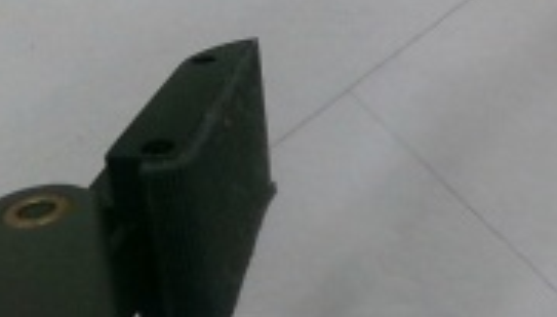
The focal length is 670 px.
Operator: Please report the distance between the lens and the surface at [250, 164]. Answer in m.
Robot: 0.105 metres
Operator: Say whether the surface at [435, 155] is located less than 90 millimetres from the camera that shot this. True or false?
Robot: False
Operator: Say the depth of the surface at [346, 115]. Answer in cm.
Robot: 16.7 centimetres
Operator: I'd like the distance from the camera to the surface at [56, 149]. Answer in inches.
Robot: 6.7 inches
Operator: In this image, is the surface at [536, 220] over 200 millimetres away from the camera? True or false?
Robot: False
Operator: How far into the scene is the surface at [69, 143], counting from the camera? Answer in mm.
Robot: 171 millimetres
